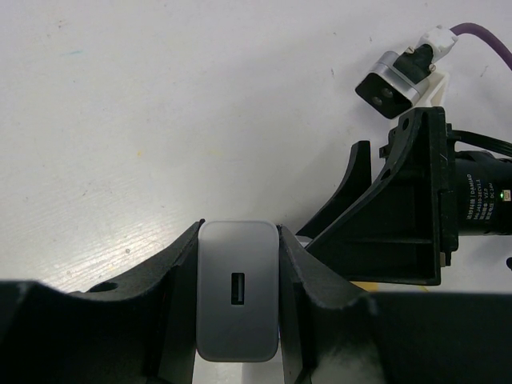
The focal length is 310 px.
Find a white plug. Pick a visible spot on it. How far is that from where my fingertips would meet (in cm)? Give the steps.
Where the fingertips would meet: pixel (242, 231), depth ≈ 14.9 cm
White plug: pixel (442, 39), depth ≈ 21.2 cm
Ahead = object depth - fingertip depth = 21.2 - 14.9 = 6.3 cm
Right of the fingertips ≈ 13.4 cm
Down from the fingertips ≈ -12.3 cm
Total distance = sqrt(ahead^2 + right^2 + down^2) = sqrt(6.3^2 + 13.4^2 + (-12.3)^2) = 19.2 cm
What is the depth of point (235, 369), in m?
0.279
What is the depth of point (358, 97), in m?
0.331
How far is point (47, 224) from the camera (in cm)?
27.9
